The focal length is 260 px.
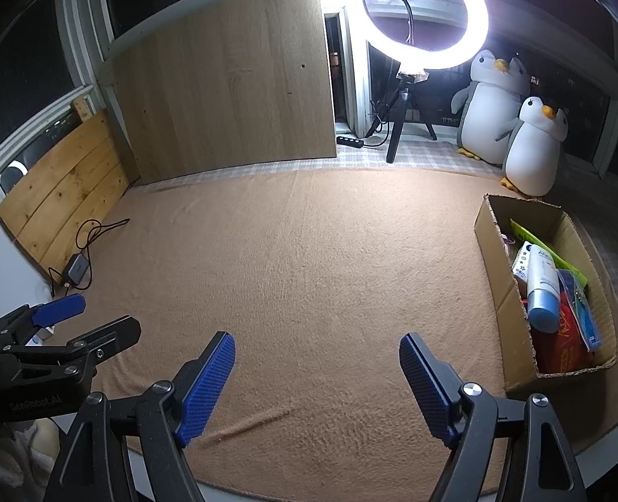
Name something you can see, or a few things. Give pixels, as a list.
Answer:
- blue cap (544, 313)

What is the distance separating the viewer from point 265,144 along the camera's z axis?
20.73 inches

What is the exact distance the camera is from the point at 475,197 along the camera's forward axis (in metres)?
0.386

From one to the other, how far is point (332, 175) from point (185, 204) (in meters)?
0.306

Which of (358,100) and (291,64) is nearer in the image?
(291,64)

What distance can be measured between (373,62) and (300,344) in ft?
1.891

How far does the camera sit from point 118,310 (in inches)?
13.21

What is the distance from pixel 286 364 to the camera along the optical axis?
0.830 ft

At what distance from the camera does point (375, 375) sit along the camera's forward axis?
0.756 feet

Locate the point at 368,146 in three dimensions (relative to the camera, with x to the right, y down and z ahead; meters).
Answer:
(0.133, -0.239, 0.543)

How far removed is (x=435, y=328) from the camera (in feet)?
0.824

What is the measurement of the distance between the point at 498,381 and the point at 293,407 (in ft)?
0.717

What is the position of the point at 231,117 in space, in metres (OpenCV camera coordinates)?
(-0.168, -0.292, 0.494)

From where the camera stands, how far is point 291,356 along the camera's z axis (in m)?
0.258

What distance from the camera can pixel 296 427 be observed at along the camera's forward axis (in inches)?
8.10

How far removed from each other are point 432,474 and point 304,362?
0.178 metres

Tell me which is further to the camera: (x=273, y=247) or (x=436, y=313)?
(x=273, y=247)

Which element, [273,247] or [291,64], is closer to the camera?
[273,247]
